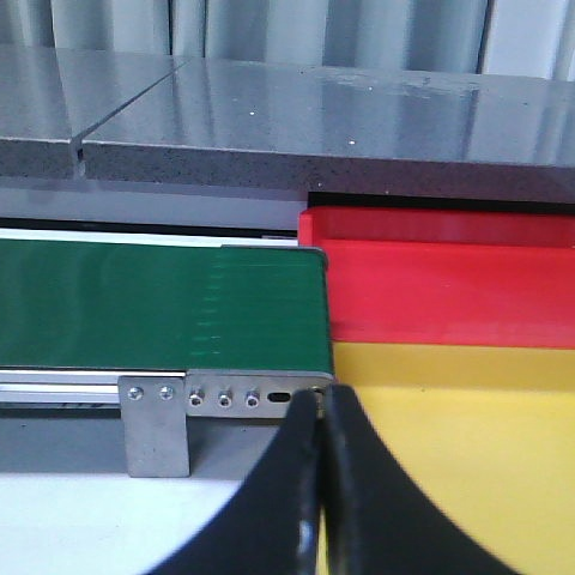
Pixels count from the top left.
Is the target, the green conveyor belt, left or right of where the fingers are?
Left
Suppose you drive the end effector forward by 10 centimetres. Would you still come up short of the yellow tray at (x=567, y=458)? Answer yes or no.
Yes
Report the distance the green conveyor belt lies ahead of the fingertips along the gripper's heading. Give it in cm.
About 22.5 centimetres
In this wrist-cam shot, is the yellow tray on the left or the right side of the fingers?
Right
